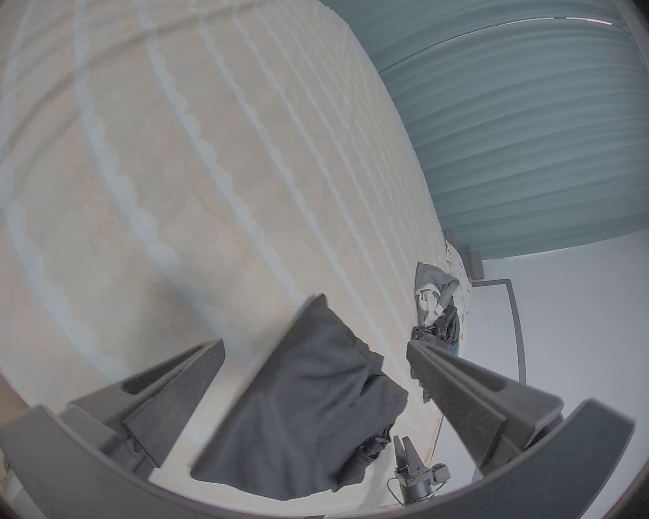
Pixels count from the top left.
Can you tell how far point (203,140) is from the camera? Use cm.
About 13.9 cm
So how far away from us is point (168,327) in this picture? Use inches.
About 4.2 in
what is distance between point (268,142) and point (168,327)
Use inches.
About 8.0 in
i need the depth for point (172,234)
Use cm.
About 11.7 cm
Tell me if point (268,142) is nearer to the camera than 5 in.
No
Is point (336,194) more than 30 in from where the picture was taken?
No
